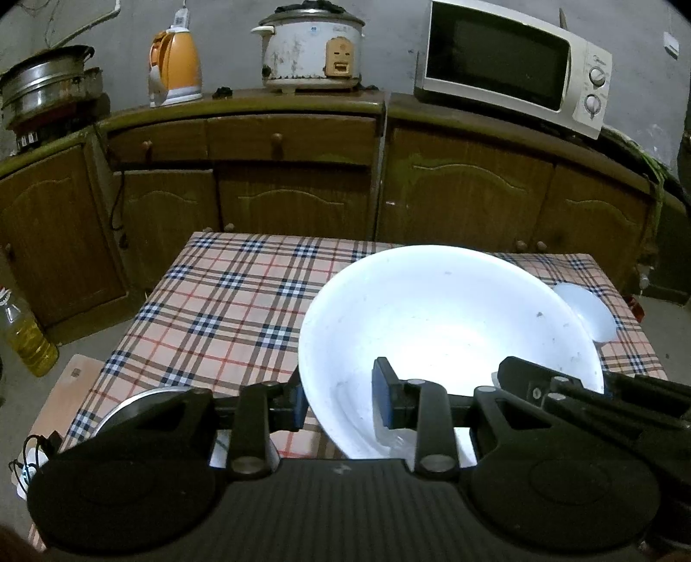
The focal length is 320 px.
Q1. Depth to the surface at (313,379), please. (Unit: centimetres)
A1. The camera is separated from the surface at (313,379) by 12.5 centimetres.

Q2. Point to the orange kettle.
A2. (174,69)

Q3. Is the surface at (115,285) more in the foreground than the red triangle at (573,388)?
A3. I don't see a red triangle.

Q4. What depth would a depth sensor at the camera report for the plaid-covered table at (225,311), in centimetres?
A4. From the lens, the plaid-covered table at (225,311) is about 43.9 centimetres away.

